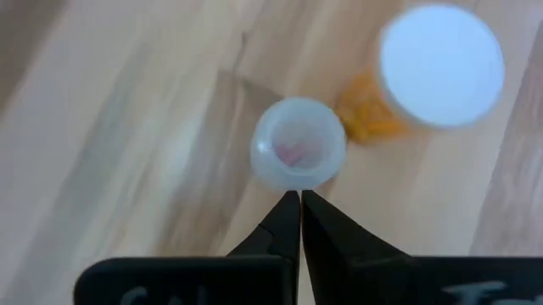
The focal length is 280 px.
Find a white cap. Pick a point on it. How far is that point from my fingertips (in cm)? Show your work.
Where the fingertips would meet: at (299, 203), depth ≈ 11.0 cm
White cap: at (442, 72), depth ≈ 9.4 cm
Ahead = object depth - fingertip depth = 9.4 - 11.0 = -1.6 cm
Right of the fingertips ≈ 4.8 cm
Down from the fingertips ≈ -4.8 cm
Straight-line distance = sqrt(ahead^2 + right^2 + down^2) = sqrt((-1.6)^2 + 4.8^2 + (-4.8)^2) = 7.0 cm
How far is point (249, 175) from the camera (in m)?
0.150
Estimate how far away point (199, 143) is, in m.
0.150
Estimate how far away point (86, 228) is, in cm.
14.0
